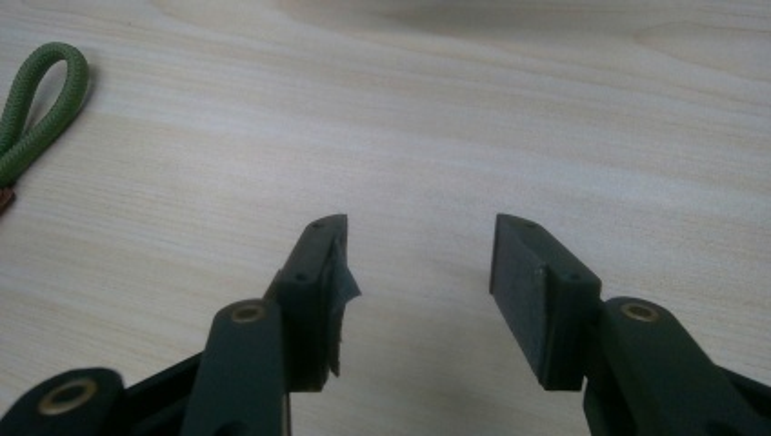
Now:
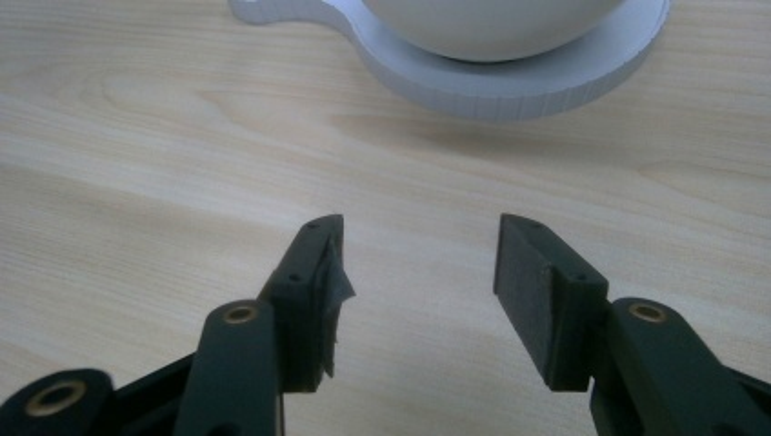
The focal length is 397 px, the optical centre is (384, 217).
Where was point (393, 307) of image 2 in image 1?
[355, 211]
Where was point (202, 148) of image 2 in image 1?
[133, 48]
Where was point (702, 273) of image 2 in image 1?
[696, 152]
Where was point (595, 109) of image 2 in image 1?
out of view
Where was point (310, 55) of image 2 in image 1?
out of view
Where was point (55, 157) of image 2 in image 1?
out of view
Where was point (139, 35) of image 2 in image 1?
out of view
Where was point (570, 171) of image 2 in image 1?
[553, 44]
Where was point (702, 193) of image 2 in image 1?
[707, 59]
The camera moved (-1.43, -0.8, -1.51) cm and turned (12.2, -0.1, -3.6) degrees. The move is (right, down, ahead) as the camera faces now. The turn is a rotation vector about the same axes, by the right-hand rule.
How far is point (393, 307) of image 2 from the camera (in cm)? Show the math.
In image 1: (355, 211)
Lens distortion: small
With the camera's turn undone = (355, 211) rotated by (-12.2, 0.1, 3.6) degrees = (353, 295)
Shift in x = 353 − 393 = -40 px
Pixels from centre = 353 − 384 = -31 px
Depth = (focal length × move right − pixels from centre × move ahead) / shift = (397 × (-1.43) − (-31) × (-1.51)) / (-40) = (-567.71 − 46.81) / (-40) = -614.52 / (-40) = 15.4 cm
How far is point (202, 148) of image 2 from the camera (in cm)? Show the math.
In image 1: (133, 48)
Lens distortion: small
With the camera's turn undone = (133, 48) rotated by (-12.2, 0.1, 3.6) degrees = (158, 127)
Shift in x = 158 − 202 = -44 px
Pixels from centre = 158 − 384 = -226 px
Depth = (focal length × move right − pixels from centre × move ahead) / shift = (397 × (-1.43) − (-226) × (-1.51)) / (-44) = (-567.71 − 341.26) / (-44) = -908.97 / (-44) = 20.7 cm
